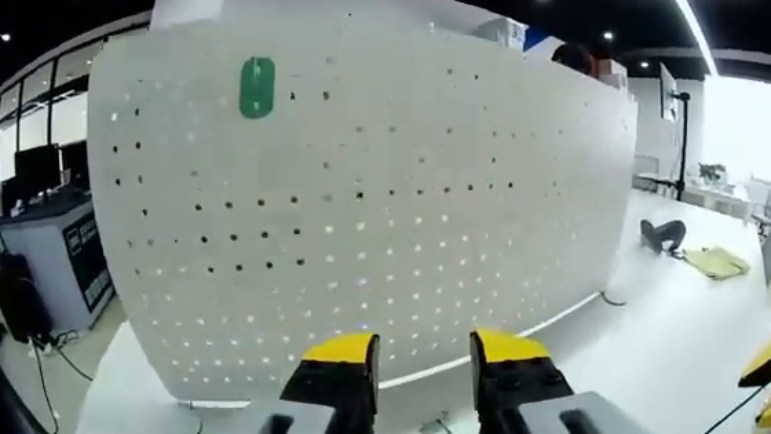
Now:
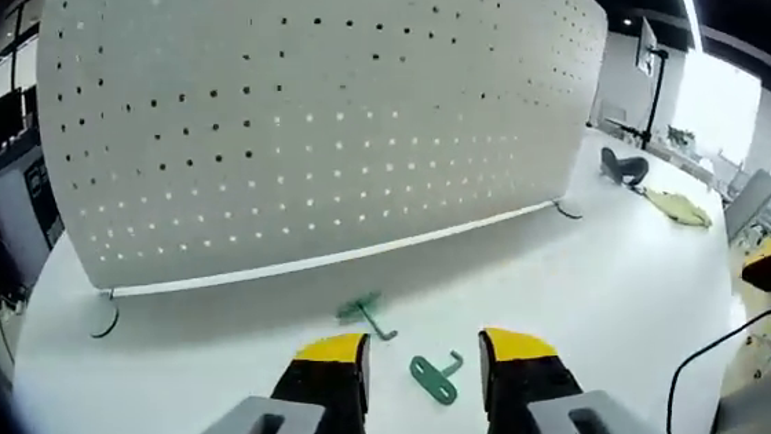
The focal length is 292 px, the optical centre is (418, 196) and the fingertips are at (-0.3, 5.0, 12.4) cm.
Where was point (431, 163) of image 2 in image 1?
[478, 278]
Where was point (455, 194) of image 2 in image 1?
[502, 303]
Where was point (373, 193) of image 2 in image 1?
[425, 314]
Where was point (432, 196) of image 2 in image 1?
[481, 308]
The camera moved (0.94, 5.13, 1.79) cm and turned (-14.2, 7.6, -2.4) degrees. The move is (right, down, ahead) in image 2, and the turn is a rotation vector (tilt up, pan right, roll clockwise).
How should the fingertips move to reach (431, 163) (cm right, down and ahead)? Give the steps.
In image 1: (478, 278)
Lens distortion: too large to triangulate
Estimated depth ≈ 30.4 cm
Right of the camera = (x - centre x) × depth / focal length = (431 - 418) × 30.4 / 292 = 1.4 cm
Down from the camera = (y - centre y) × depth / focal length = (163 - 196) × 30.4 / 292 = -3.4 cm
Offset = (right, down, depth) - fingertips = (1.4, -3.4, 30.4) - (-0.3, 5.0, 12.4) = (1.7, -8.4, 18.0) cm
Between the fingers? no
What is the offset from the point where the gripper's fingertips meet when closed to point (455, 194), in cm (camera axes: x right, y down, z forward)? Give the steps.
In image 1: (502, 303)
Lens distortion: too large to triangulate
Estimated depth ≈ 34.7 cm
Right of the camera = (x - centre x) × depth / focal length = (455 - 418) × 34.7 / 292 = 4.4 cm
Down from the camera = (y - centre y) × depth / focal length = (194 - 196) × 34.7 / 292 = -0.2 cm
Offset = (right, down, depth) - fingertips = (4.4, -0.2, 34.7) - (-0.3, 5.0, 12.4) = (4.7, -5.2, 22.3) cm
Between the fingers? no
